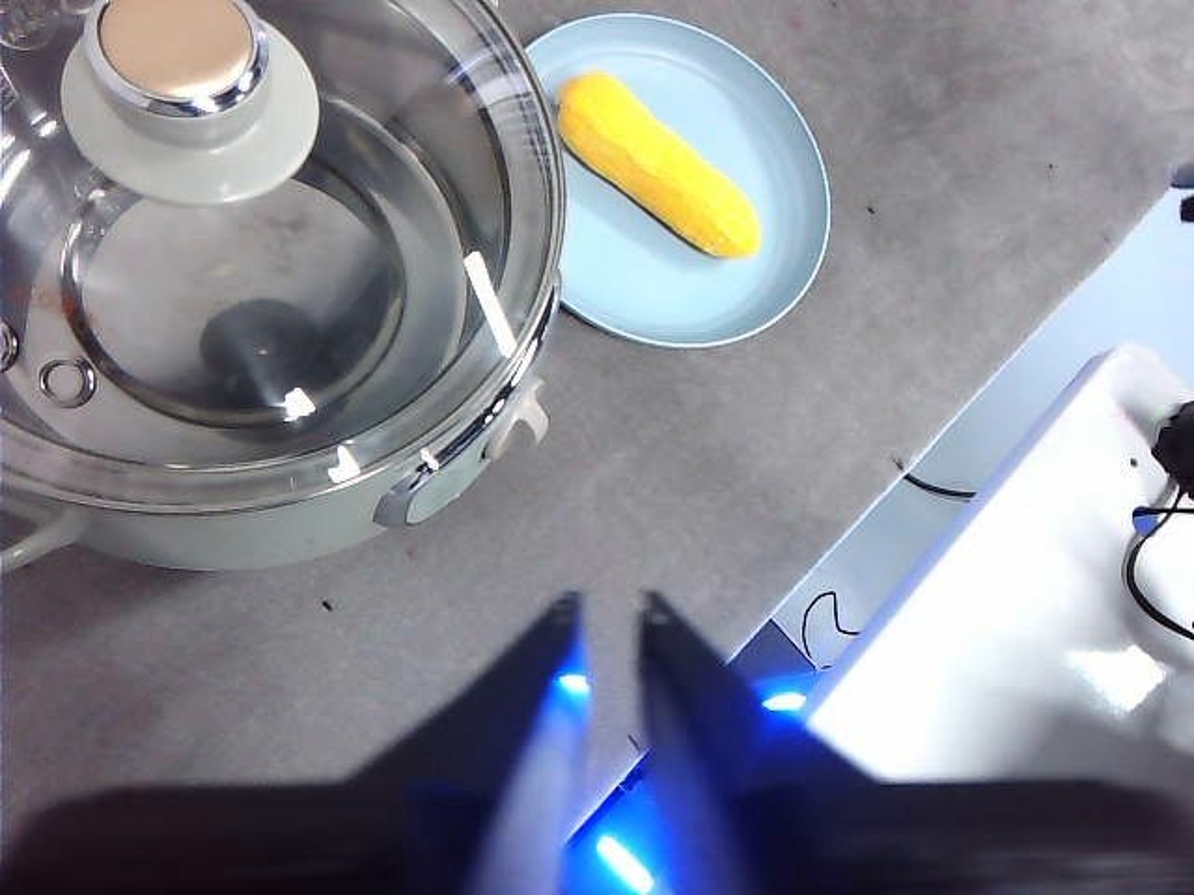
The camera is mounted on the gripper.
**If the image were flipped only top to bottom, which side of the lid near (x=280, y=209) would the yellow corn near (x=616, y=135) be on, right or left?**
Right.

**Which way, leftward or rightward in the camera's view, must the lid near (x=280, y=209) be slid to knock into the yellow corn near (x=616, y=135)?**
Rightward.

